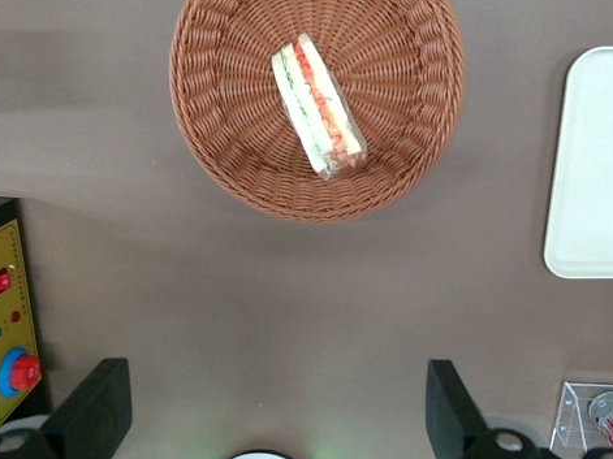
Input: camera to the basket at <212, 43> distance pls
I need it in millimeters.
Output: 527
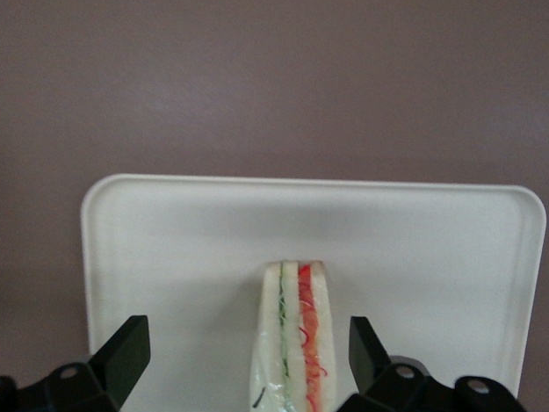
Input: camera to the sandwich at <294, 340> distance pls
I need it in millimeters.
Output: 245
